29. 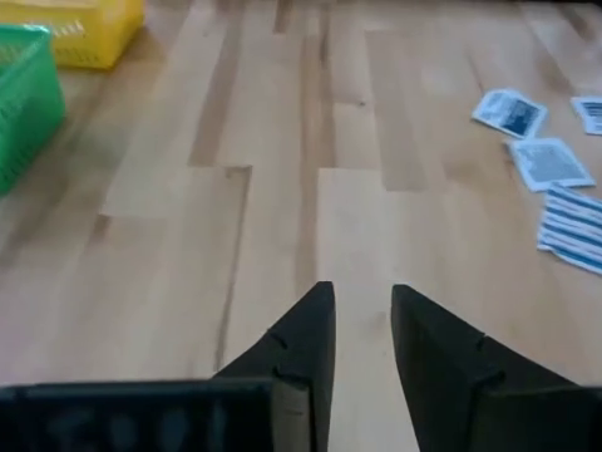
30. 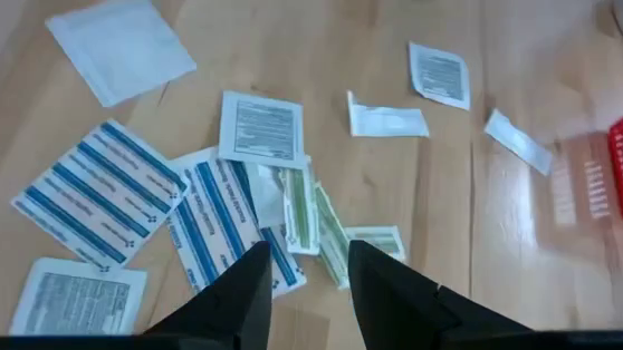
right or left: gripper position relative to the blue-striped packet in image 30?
right
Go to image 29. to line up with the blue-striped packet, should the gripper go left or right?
right
